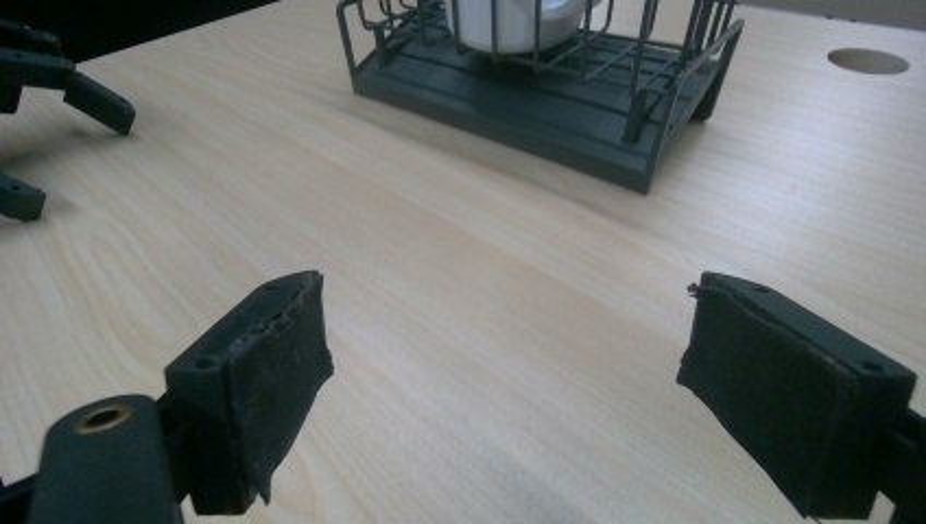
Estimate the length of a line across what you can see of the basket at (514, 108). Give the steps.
Real size ≈ 21.9 cm
Edge pixels: (367, 97), (704, 97)
Size in the image = 704 - 367 = 337 px
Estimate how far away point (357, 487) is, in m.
0.150
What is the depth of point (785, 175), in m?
0.253
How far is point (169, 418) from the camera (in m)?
0.064
